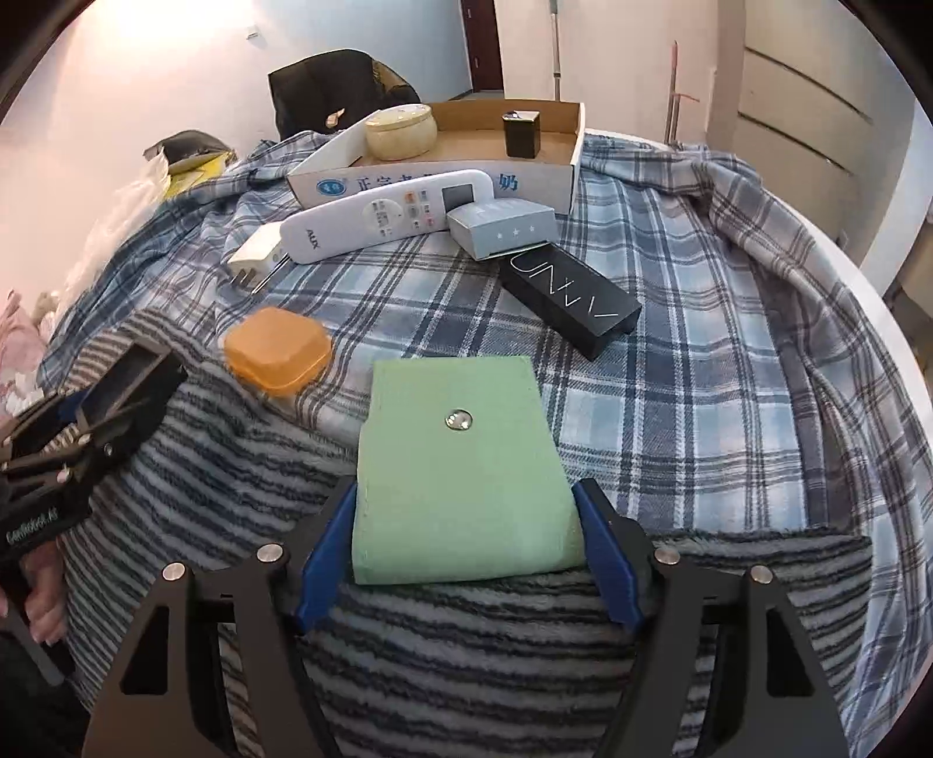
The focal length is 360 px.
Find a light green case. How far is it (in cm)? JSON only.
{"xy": [477, 501], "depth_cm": 10.5}
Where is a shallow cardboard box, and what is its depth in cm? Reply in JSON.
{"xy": [471, 137], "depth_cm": 31.8}
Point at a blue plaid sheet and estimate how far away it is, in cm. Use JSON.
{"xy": [753, 403], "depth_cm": 13.2}
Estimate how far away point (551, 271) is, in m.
0.165
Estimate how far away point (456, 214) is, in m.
0.194
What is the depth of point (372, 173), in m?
0.227
